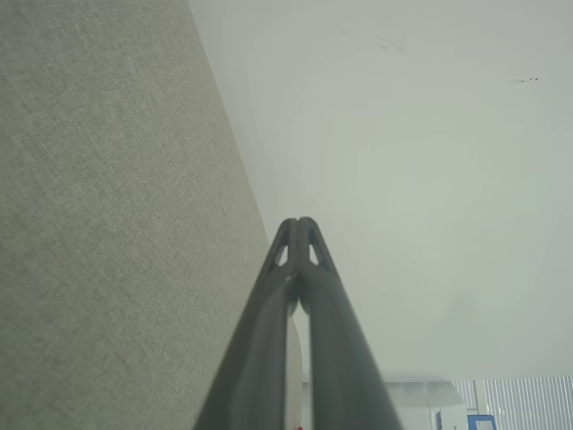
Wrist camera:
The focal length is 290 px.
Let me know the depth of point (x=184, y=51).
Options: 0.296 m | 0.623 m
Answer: 0.296 m
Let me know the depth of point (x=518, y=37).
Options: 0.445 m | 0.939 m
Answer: 0.445 m
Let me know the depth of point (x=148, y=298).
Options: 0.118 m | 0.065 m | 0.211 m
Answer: 0.211 m
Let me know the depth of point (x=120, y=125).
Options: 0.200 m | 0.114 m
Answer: 0.200 m
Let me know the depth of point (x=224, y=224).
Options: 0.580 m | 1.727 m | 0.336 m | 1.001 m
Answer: 0.336 m
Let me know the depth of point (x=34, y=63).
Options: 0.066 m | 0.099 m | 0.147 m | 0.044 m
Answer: 0.147 m
